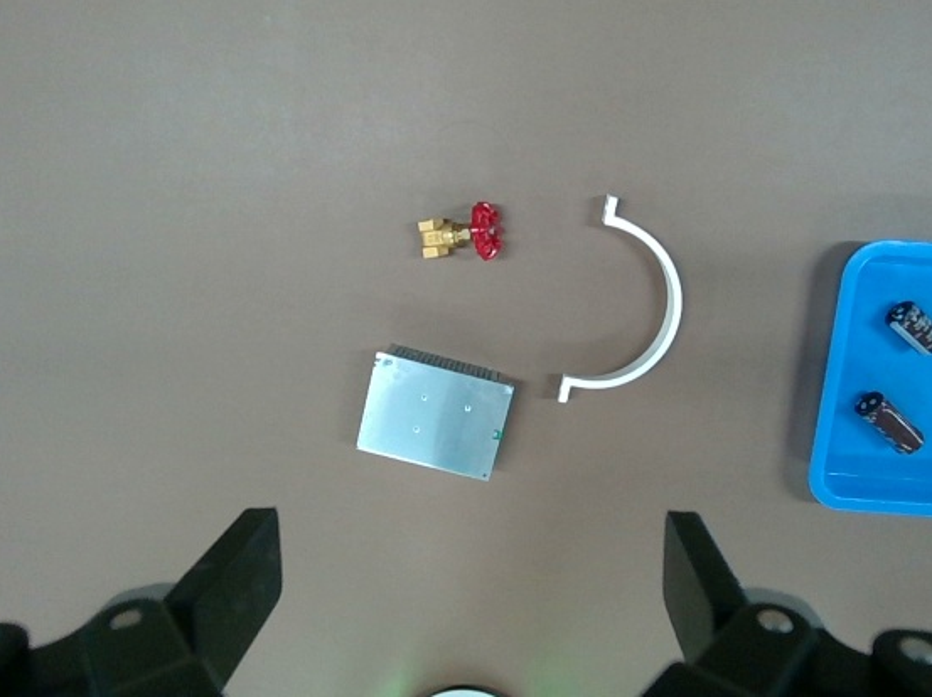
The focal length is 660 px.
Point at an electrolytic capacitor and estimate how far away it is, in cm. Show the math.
Pixel: (875, 409)
Edge pixels: (862, 396), (915, 450)
Apparent size = √((915 − 862)² + (450 − 396)²) = 76 px
Actual size ≈ 7.1 cm
Distance = focal length × actual size ÷ apparent size = 660 × 7.1 ÷ 76 = 61.7 cm
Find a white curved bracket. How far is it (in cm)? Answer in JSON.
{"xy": [673, 292], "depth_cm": 59.6}
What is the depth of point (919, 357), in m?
0.628
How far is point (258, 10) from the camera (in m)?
0.581
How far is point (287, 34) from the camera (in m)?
0.584
